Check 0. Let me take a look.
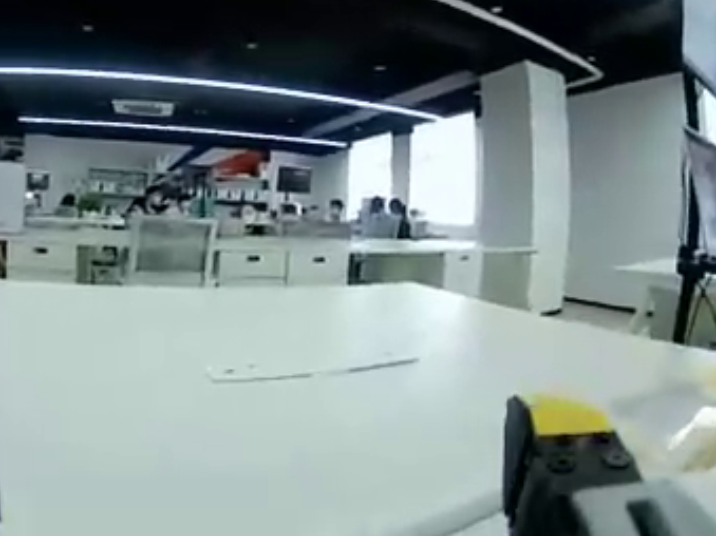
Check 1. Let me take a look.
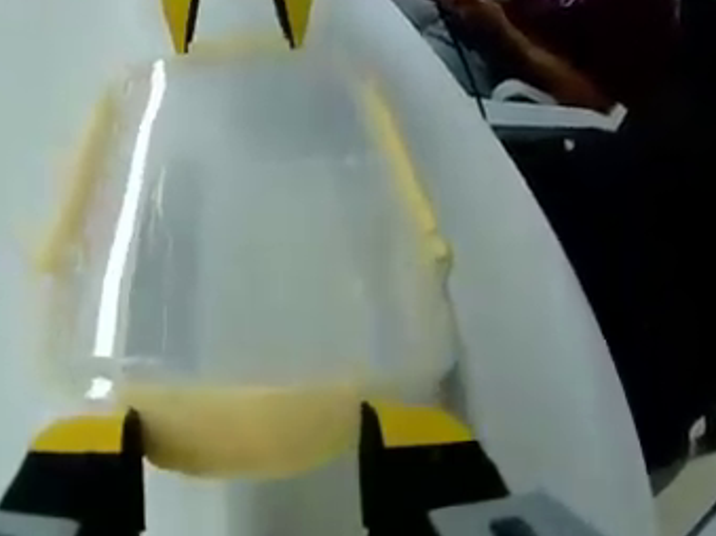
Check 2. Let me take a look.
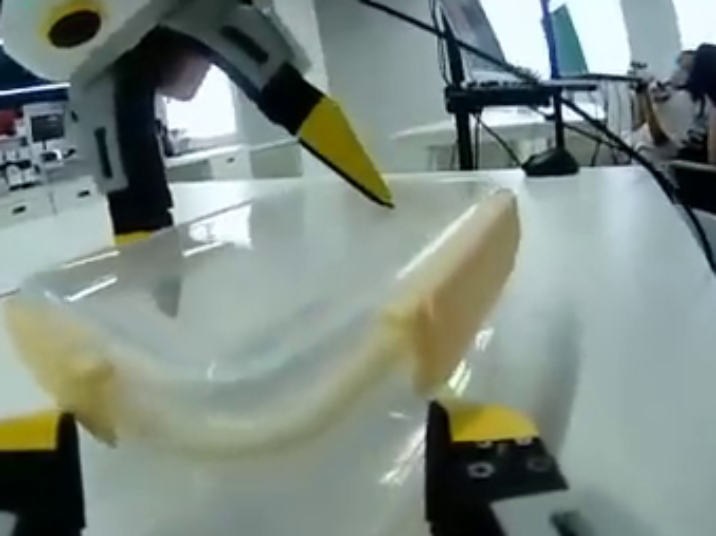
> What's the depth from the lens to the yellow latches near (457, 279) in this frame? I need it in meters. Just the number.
0.1
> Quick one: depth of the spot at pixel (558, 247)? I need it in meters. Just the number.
0.3
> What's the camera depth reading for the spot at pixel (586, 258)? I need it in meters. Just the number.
0.3
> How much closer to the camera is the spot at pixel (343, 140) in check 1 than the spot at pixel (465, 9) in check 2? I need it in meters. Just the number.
0.6
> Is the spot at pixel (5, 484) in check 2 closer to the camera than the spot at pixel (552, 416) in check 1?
Yep.
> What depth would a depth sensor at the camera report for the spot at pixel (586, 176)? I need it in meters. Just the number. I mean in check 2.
0.6
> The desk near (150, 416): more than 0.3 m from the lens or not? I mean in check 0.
Yep.
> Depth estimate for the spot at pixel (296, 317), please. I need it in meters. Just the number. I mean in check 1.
0.2
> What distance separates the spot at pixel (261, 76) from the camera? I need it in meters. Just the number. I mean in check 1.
0.3
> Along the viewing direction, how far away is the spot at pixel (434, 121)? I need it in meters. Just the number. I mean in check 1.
0.3
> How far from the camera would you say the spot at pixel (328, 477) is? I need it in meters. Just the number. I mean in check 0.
0.3
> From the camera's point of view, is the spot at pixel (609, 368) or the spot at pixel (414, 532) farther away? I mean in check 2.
spot at pixel (609, 368)
